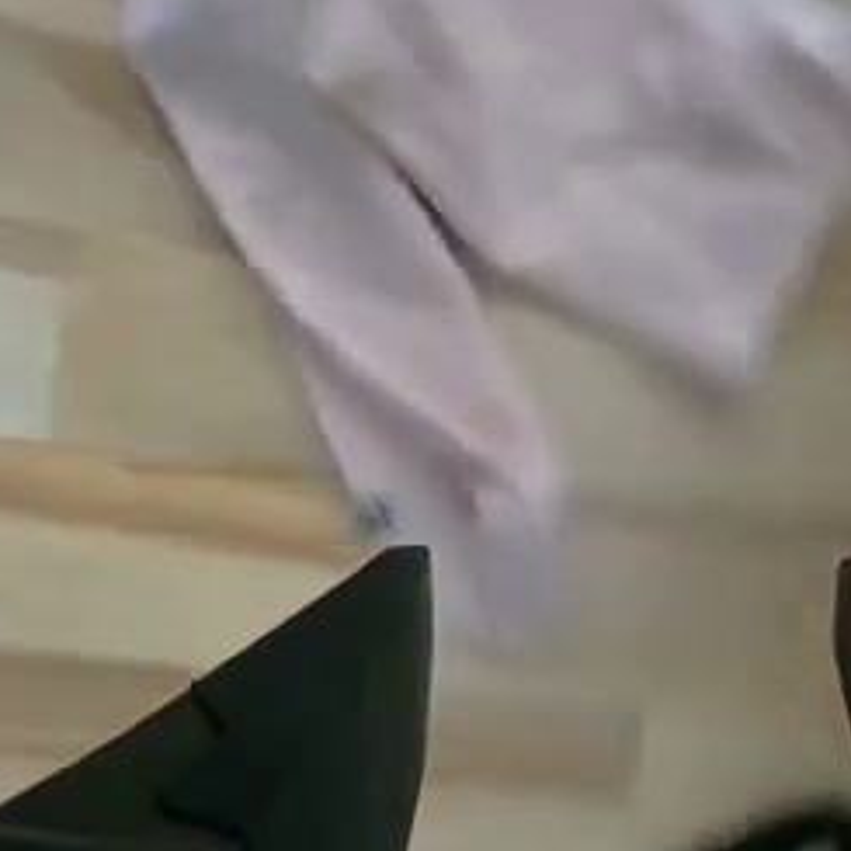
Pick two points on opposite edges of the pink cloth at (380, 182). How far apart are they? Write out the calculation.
Physical span: about 14.3 cm
Edge pixels: (125, 55), (759, 371)
Span in pixels = sqrt((759 - 125)^2 + (371 - 55)^2) = 708 px
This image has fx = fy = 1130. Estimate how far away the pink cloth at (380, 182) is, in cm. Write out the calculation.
Depth = focal length * physical span / span in pixels = 1130 * 14.3 / 708 = 22.8 cm
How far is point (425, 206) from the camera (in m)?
0.229
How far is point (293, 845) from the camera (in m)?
0.066
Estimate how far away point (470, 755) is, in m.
0.249
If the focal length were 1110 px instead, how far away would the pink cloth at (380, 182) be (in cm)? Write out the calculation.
Depth = focal length * physical span / span in pixels = 1110 * 14.3 / 708 = 22.4 cm
